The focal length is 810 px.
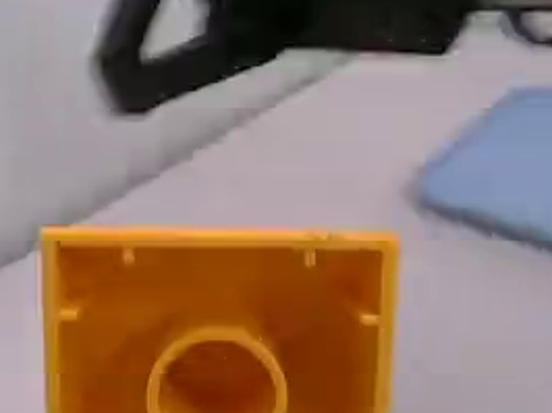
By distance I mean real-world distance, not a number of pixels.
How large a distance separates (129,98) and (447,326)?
0.39 metres

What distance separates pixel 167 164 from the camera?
737mm

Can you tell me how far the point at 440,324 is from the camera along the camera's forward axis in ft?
1.73

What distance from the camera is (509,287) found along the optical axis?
1.852 feet

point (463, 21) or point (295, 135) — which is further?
point (295, 135)

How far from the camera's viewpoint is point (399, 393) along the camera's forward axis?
46.9 cm

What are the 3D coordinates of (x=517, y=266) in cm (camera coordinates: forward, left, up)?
(58.6, -17.0, -4.4)

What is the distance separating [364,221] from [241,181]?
0.12 m

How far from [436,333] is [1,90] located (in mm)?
333

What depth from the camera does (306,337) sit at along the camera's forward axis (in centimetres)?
8.5

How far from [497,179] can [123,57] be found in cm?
55.4

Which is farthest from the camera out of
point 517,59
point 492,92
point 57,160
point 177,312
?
point 517,59

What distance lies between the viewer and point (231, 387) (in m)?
0.09

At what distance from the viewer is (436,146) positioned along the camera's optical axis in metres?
0.75

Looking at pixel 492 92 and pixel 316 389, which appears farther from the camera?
pixel 492 92

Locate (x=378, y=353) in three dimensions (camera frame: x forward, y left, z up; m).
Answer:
(0.079, -0.010, -0.015)

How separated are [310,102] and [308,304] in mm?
762

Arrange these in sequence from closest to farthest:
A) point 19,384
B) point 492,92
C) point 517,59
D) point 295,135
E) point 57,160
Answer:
point 19,384 < point 57,160 < point 295,135 < point 492,92 < point 517,59

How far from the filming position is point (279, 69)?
2.772 ft

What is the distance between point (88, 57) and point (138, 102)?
45.6cm

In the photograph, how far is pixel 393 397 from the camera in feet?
1.53

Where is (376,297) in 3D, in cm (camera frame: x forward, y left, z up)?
(8.1, -1.0, -0.9)

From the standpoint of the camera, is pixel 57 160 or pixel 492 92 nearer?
pixel 57 160
